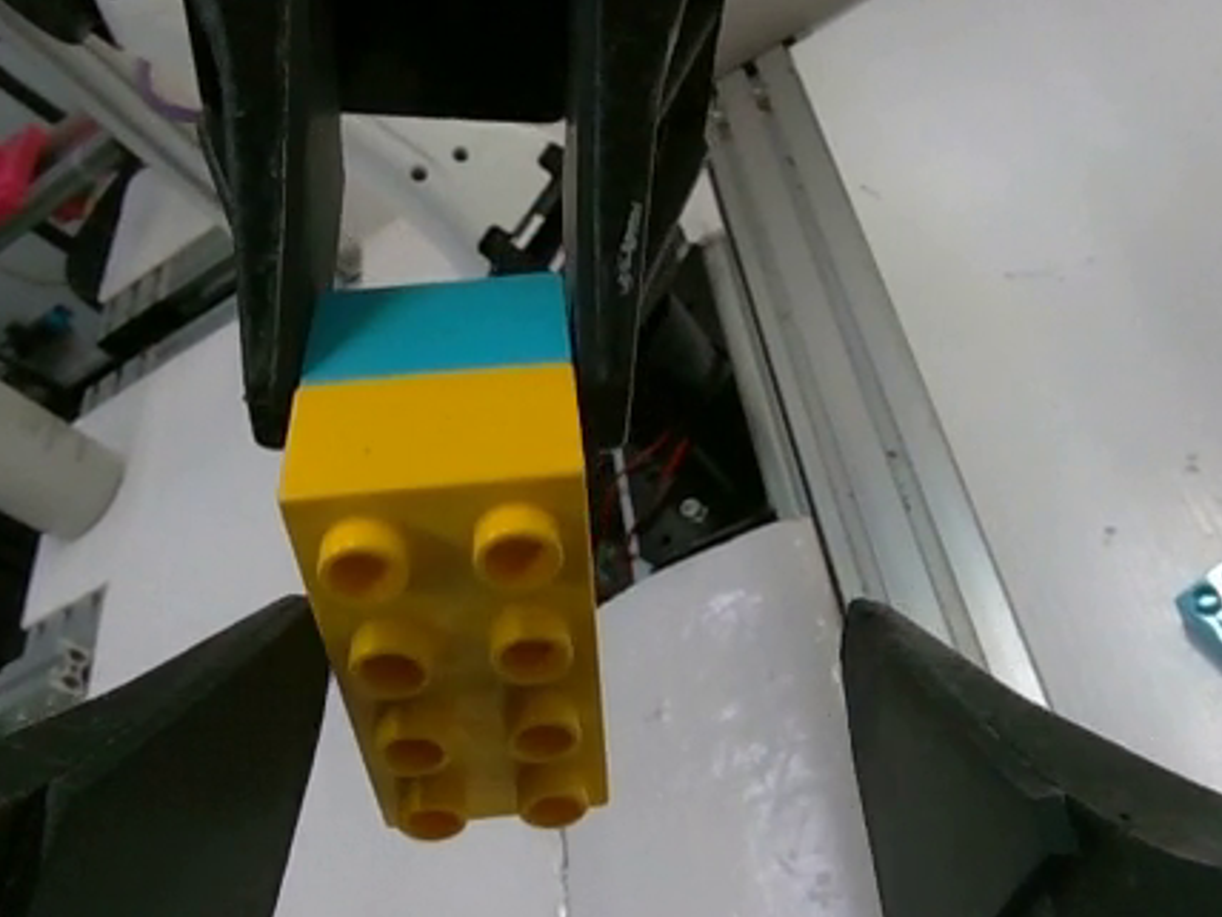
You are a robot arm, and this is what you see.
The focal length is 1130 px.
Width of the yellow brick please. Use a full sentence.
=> In reality, the yellow brick is 2.9 cm wide.
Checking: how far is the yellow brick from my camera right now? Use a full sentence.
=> The camera is separated from the yellow brick by 12.0 cm.
